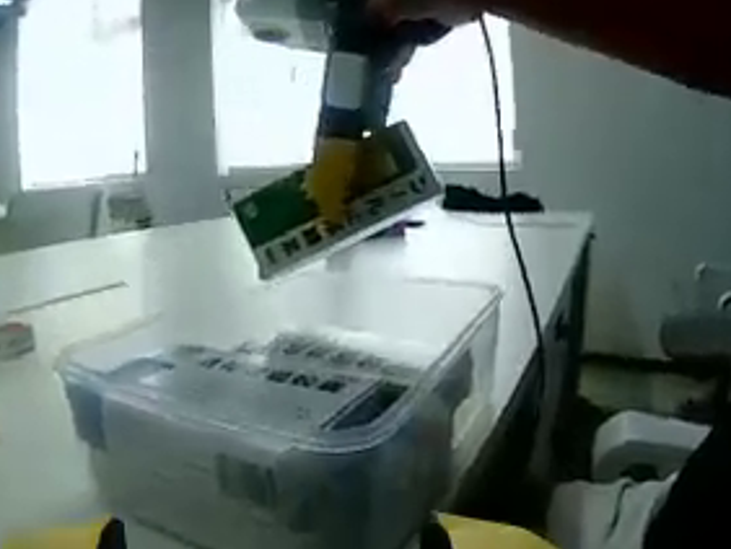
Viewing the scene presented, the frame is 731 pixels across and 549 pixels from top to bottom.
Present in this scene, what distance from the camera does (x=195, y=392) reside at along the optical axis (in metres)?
0.216

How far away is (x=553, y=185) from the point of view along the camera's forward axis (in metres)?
2.388

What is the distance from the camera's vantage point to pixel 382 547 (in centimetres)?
18.7

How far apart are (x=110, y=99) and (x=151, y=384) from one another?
3.828 m

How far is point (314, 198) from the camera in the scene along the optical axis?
1.024ft

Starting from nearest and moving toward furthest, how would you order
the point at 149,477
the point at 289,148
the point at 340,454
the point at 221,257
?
the point at 340,454
the point at 149,477
the point at 221,257
the point at 289,148

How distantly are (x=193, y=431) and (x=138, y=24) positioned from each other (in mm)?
3709

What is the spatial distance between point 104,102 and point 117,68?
269 millimetres

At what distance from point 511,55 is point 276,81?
1.312m

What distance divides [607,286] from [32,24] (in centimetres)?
462.1

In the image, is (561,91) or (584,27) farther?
(561,91)

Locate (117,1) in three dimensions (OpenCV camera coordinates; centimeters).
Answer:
(-168.1, -194.0, 322.6)

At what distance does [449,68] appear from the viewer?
2.508 meters

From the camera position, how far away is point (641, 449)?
427 mm

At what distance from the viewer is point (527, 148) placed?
2.403m

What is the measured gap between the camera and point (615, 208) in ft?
7.483

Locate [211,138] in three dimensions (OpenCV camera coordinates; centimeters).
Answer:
(-89.1, -80.0, 305.7)

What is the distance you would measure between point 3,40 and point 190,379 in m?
5.126

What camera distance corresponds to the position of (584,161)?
2.304 metres

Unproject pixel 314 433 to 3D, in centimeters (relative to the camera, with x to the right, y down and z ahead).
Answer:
(-1.5, 5.1, 17.0)

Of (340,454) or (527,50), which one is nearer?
(340,454)

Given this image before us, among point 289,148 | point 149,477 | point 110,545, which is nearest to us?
point 110,545

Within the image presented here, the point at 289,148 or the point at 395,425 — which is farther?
the point at 289,148
